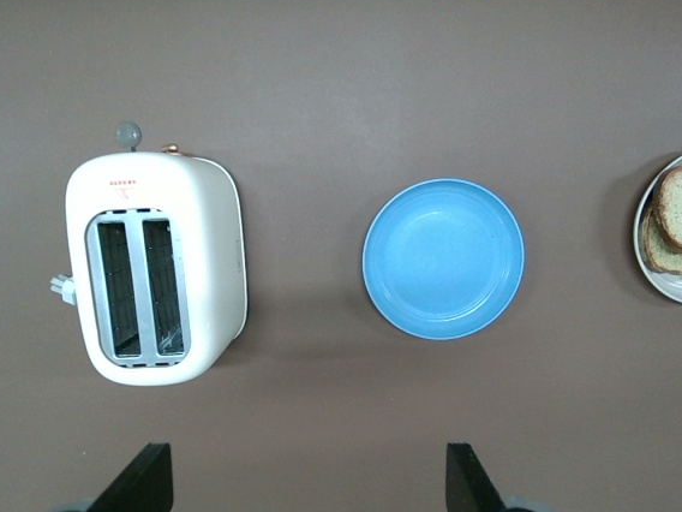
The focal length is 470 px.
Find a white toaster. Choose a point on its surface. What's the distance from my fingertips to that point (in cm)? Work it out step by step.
Where the fingertips would meet: at (311, 452), depth ~ 16.4 cm
White toaster: at (156, 284), depth ~ 44.5 cm
Ahead = object depth - fingertip depth = 44.5 - 16.4 = 28.1 cm
Right of the fingertips ~ -16.6 cm
Down from the fingertips ~ -5.5 cm
Total distance = sqrt(ahead**2 + right**2 + down**2) = sqrt(28.1**2 + (-16.6)**2 + (-5.5)**2) = 33.1 cm
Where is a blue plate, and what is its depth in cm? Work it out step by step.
Position in the image: (444, 256)
Opposite edges: (363, 259), (524, 259)
Size in pixels = 524 - 363 = 161 px
True size ~ 19.8 cm
Depth = focal length * true size / size in pixels = 470 * 19.8 / 161 = 57.8 cm
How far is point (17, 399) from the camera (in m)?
0.62
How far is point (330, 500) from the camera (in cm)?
64.9
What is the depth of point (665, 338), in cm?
61.3
